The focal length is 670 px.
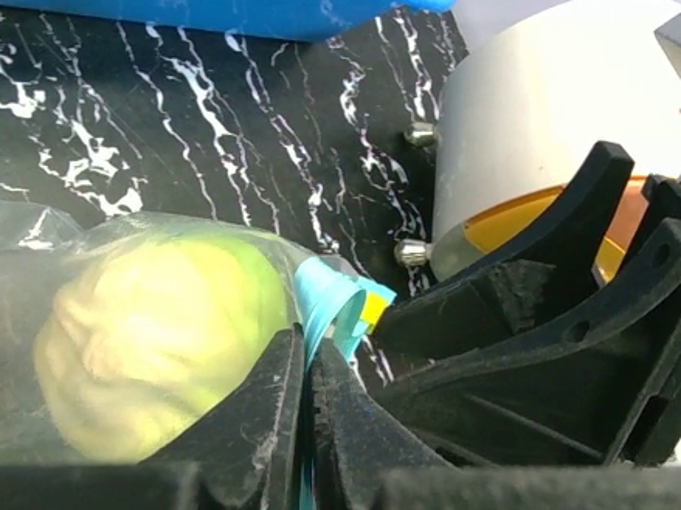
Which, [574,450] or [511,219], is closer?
[574,450]

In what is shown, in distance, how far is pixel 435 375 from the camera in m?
0.23

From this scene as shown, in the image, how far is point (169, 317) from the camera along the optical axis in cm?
21.6

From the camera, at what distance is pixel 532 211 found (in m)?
0.46

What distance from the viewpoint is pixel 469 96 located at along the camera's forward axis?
54.5cm

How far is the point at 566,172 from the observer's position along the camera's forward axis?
0.44 m

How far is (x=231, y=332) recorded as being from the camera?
22.0 cm

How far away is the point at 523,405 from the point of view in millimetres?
224

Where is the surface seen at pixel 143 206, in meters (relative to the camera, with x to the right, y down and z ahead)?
(-0.125, -0.030, 0.420)

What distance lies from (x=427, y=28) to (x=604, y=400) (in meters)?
0.58

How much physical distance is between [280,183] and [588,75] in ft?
0.76

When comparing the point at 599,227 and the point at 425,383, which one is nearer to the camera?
the point at 425,383

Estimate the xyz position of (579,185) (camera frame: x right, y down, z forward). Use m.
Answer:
(0.091, -0.027, 0.260)

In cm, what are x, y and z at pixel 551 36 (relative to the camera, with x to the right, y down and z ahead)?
(15.6, -16.2, 50.3)

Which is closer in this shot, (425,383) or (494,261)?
(425,383)

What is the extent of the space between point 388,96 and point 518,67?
15.5 cm

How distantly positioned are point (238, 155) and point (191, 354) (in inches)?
11.51

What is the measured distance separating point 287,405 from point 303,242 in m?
0.41

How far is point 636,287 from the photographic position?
0.20 meters

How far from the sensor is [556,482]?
35mm

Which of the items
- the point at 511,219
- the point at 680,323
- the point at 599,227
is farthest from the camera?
the point at 511,219

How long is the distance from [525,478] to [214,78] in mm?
486

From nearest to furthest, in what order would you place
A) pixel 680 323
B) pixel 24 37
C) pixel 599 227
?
pixel 680 323
pixel 599 227
pixel 24 37
